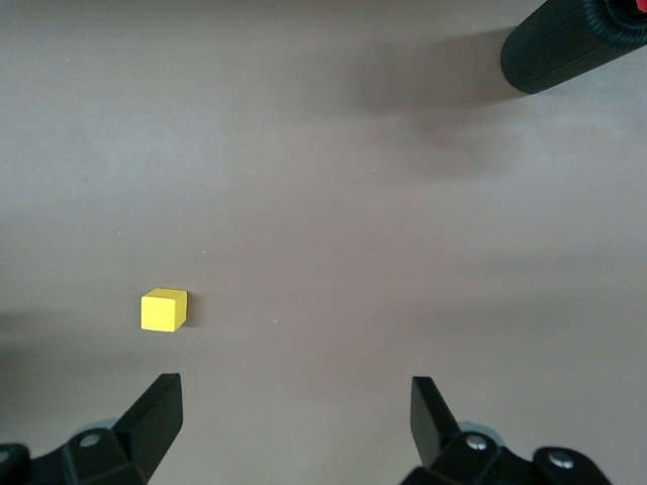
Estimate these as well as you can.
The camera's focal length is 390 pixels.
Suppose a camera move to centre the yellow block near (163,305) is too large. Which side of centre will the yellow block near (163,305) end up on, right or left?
right
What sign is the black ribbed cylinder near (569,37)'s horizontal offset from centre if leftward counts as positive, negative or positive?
negative
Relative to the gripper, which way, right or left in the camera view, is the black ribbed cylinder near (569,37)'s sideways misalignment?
right
